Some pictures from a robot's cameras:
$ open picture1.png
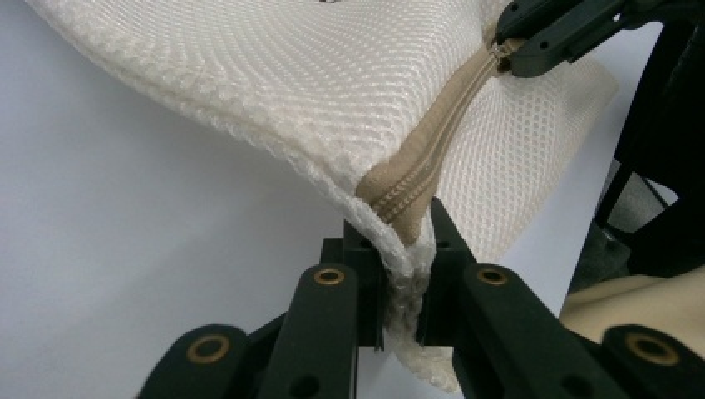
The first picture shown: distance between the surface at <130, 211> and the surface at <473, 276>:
10.0 centimeters
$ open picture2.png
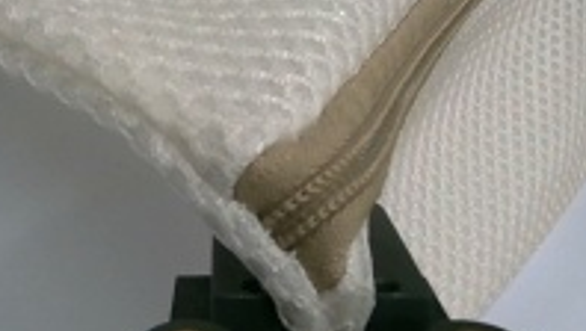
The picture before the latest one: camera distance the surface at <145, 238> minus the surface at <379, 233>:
3.0 centimeters
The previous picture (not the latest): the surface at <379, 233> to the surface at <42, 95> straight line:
12.1 centimeters
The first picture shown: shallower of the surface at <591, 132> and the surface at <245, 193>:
the surface at <245, 193>
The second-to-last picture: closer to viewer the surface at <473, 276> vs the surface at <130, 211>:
the surface at <473, 276>
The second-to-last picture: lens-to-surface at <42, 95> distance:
11.6 centimeters
